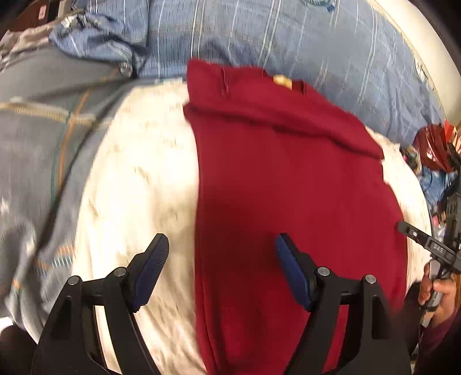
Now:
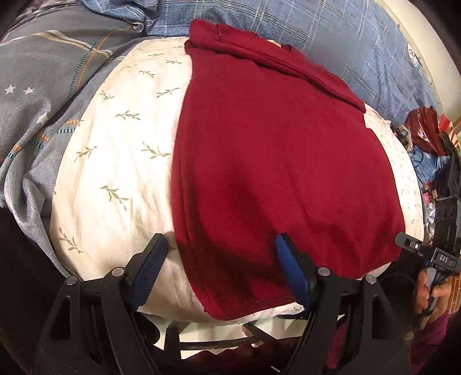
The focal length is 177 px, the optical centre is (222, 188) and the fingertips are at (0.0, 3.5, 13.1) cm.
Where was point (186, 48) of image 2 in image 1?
[186, 113]
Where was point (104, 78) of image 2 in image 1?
[90, 162]
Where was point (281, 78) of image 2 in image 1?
[300, 145]
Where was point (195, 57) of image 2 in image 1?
[199, 132]
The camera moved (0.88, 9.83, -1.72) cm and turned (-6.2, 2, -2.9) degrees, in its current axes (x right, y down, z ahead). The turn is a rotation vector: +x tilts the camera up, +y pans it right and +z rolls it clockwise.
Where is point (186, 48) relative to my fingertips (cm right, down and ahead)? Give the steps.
Match in image 1: (186, 113)
Lens distortion: too large to triangulate
Depth by eye: about 20.3 cm
Right of the camera: about -5.4 cm
Down from the camera: about -21.2 cm
Offset = (right, down, depth) - fingertips = (-5.4, -21.2, 20.3) - (0.0, 3.5, 13.1) = (-5.4, -24.7, 7.2) cm
Between the fingers? no
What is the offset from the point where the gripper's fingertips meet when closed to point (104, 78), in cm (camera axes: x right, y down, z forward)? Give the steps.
Match in image 1: (90, 162)
Lens distortion: too large to triangulate
Depth by eye: about 16.2 cm
Right of the camera: about -15.7 cm
Down from the camera: about -14.7 cm
Offset = (right, down, depth) - fingertips = (-15.7, -14.7, 16.2) - (0.0, 3.5, 13.1) = (-15.7, -18.2, 3.1) cm
Between the fingers? no
